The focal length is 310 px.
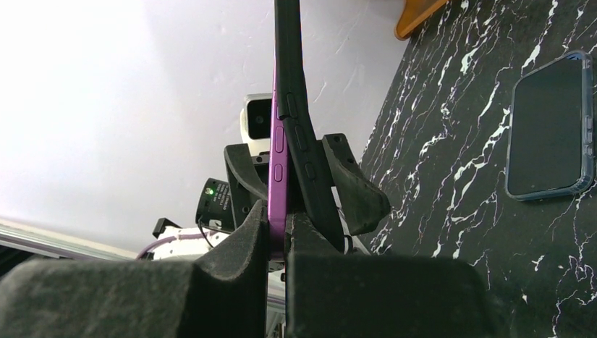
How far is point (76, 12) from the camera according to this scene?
676 mm

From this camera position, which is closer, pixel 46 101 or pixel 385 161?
pixel 385 161

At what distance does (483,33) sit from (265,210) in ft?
1.663

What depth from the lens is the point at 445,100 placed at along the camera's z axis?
51.0 cm

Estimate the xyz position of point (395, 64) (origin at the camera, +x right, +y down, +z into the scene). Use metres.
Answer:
(0.234, -0.252, 0.760)

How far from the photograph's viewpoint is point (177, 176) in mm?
772

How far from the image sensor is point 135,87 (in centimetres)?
72.0

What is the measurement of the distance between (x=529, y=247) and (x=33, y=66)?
94.5 cm

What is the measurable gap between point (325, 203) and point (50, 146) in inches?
33.17

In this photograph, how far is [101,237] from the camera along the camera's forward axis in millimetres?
776

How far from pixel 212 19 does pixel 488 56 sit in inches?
22.39

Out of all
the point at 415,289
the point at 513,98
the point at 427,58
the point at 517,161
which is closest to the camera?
the point at 415,289

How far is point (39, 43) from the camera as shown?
678 millimetres

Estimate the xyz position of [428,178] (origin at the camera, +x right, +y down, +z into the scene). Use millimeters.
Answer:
(201, 15, 486)

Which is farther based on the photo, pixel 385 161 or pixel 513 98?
pixel 385 161

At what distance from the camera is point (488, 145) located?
1.284ft

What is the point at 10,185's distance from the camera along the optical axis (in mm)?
726

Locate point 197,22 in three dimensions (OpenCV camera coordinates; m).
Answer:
(-0.229, -0.334, 0.711)

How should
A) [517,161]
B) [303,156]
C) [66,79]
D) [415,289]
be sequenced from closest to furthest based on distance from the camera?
[415,289], [303,156], [517,161], [66,79]

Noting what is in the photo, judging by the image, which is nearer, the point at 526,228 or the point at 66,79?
the point at 526,228

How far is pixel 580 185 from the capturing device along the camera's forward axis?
266 millimetres

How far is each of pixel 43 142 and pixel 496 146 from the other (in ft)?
2.949

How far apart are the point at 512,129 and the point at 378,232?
29.4cm
